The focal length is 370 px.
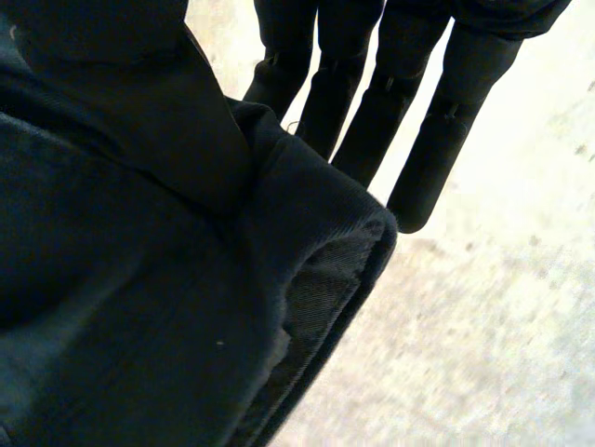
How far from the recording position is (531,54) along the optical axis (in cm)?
72.9

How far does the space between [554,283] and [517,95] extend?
0.368 m

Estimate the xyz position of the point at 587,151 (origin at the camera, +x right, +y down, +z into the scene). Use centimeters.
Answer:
(54.5, -12.9, 67.5)

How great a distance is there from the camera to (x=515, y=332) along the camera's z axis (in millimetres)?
607

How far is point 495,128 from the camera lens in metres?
0.706

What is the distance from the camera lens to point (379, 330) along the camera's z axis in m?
0.637

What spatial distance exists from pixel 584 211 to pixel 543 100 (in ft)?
0.755

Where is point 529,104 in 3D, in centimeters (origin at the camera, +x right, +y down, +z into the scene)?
(46.0, -22.6, 70.9)

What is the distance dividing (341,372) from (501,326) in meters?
0.282

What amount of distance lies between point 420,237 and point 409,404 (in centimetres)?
28.6

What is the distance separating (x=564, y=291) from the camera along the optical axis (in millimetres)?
612

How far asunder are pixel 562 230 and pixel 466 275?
18.9 cm

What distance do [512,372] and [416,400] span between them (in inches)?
6.40

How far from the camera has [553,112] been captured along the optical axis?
2.296 ft

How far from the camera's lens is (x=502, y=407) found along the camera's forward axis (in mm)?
588

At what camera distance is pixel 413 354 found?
24.48 inches

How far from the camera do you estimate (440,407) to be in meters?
0.602

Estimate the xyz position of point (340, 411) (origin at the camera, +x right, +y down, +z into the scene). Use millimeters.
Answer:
(79, 325, 621)
